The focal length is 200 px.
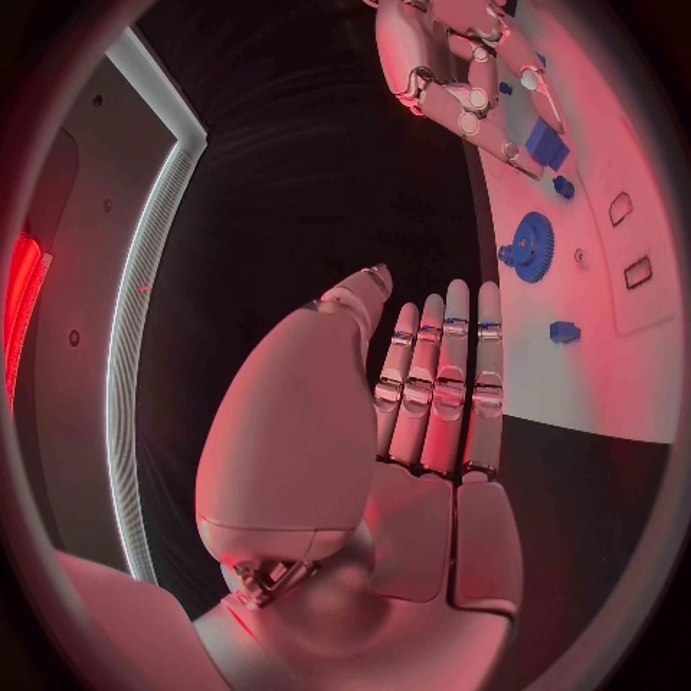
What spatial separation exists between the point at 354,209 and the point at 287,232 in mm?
285

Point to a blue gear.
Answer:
(530, 241)

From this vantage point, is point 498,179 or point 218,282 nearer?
point 498,179

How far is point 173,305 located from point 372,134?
127.0cm

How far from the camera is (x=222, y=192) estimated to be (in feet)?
2.872

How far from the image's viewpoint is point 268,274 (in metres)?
0.728

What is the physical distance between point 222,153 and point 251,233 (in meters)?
0.833

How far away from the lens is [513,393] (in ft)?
0.587

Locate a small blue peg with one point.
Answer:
[565,330]

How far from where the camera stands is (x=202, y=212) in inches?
35.27

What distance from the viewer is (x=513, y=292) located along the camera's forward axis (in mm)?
196

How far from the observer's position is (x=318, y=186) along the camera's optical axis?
73.9cm

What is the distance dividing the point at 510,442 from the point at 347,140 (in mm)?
1058

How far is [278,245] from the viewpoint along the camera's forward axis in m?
0.738

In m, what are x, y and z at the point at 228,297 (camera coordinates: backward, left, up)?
(-0.764, 0.536, 0.172)

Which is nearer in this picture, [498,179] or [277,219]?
[498,179]

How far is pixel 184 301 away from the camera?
82.5 cm

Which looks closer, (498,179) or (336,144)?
(498,179)

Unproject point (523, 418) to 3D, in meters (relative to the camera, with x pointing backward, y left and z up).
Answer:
(-0.155, -0.184, -0.061)
